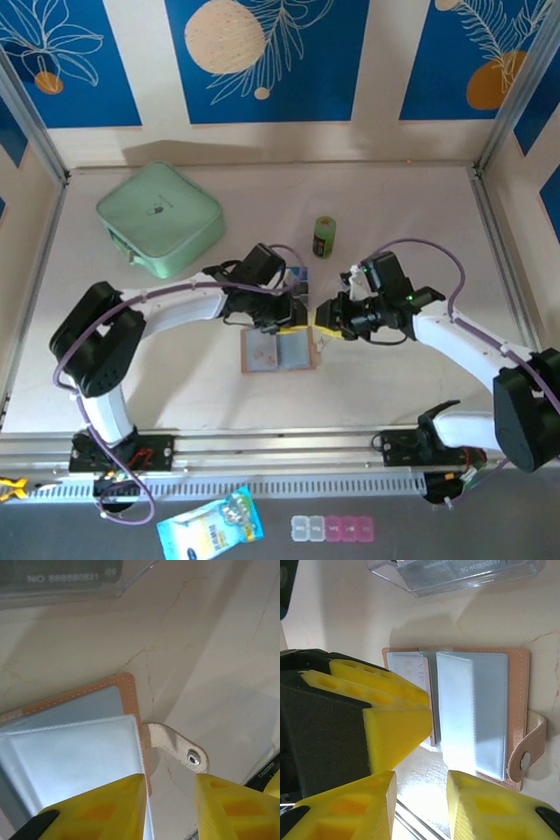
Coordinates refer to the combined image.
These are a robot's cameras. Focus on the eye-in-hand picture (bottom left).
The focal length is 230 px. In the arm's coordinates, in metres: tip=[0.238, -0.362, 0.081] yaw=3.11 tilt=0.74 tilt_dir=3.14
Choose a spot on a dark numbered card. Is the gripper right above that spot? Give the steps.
Dark numbered card: at (49, 574)
Going straight down, the gripper lands at: (107, 734)
Gap right in the image ≈ -0.014 m
Gap up in the image ≈ 0.079 m
Image right, in the arm's axes = (cos(yaw), sin(yaw)) = (cos(3.11), sin(3.11)) = (-1.000, 0.032)
Image up, in the arm's axes = (-sin(yaw), cos(yaw)) = (-0.032, -1.000)
Move = gap right × image right + gap up × image up = -0.014 × (-1.000, 0.032) + 0.079 × (-0.032, -1.000) = (0.011, -0.079) m
Target = tip + move = (0.238, -0.362) + (0.011, -0.079) = (0.249, -0.441) m
Distance to move = √(0.011² + (-0.079)²) = 0.080 m
Lined up (within 0.02 m)? 0.080 ≥ 0.02, so no
